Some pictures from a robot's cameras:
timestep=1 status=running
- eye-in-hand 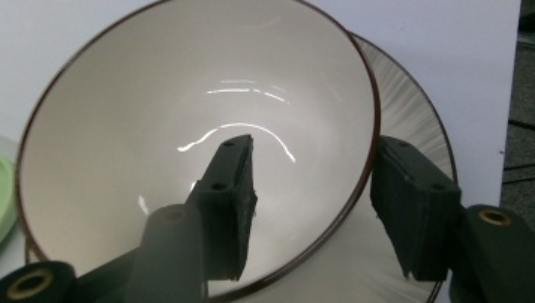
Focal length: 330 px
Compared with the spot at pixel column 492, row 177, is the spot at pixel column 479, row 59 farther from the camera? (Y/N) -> Y
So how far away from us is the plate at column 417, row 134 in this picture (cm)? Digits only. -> 14
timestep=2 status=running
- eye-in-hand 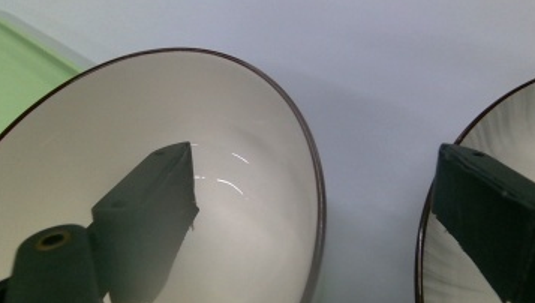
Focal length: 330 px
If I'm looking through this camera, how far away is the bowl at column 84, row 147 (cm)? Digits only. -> 12
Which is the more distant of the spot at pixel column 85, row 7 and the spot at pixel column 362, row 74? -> spot at pixel column 85, row 7
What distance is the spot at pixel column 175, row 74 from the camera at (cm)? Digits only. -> 12
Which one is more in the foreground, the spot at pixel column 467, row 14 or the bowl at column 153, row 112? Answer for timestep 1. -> bowl at column 153, row 112
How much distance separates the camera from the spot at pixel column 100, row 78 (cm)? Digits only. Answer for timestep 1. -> 11
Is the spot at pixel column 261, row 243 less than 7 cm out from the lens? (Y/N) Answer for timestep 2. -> N
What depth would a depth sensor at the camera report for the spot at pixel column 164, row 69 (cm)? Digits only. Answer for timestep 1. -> 12
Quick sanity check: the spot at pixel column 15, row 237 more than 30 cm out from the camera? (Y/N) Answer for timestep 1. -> N
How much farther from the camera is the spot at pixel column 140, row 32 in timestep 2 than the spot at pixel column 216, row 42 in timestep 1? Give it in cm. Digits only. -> 9
